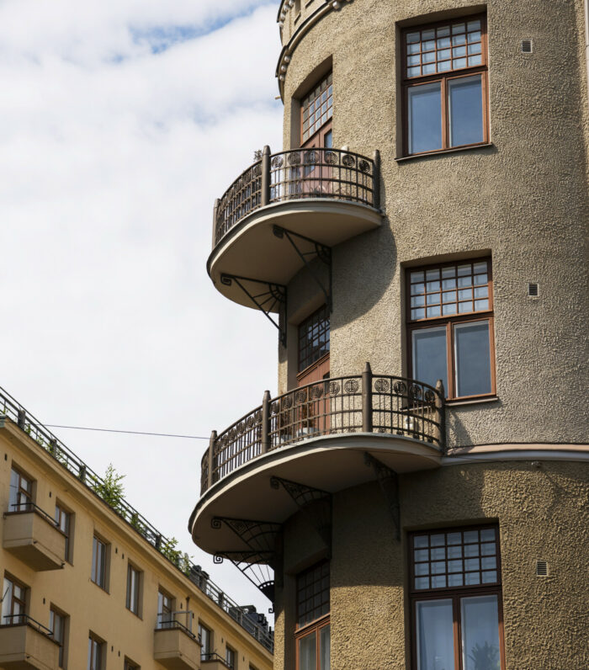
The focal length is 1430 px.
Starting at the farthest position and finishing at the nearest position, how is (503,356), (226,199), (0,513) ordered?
(0,513), (226,199), (503,356)

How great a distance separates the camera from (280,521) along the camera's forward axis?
2589 cm

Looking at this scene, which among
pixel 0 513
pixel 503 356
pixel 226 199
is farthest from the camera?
pixel 0 513

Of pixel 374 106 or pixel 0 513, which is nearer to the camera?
pixel 374 106

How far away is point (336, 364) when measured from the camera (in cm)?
2505

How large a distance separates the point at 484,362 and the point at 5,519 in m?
23.6

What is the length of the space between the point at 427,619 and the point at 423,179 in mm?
7671

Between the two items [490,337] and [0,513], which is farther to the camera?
[0,513]

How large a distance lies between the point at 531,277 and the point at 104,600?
95.5 ft

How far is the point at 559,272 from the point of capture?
77.7ft

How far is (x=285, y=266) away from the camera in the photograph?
27.1 m

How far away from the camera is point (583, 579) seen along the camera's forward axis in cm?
2144

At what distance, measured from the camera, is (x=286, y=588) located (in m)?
25.7

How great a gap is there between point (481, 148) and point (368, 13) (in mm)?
4023

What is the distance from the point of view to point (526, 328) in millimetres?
23312

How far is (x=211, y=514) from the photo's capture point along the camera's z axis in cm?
2555

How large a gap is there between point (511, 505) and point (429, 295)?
412cm

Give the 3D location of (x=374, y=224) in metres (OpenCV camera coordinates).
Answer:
(1.41, -1.94, 25.17)

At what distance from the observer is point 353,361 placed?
24.7 meters

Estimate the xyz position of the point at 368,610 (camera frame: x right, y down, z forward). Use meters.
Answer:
(1.17, 4.36, 22.69)

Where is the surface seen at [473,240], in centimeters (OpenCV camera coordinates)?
(301, -159, 2412)

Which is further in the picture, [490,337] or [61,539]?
[61,539]

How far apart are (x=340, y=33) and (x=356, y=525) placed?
9.76 meters
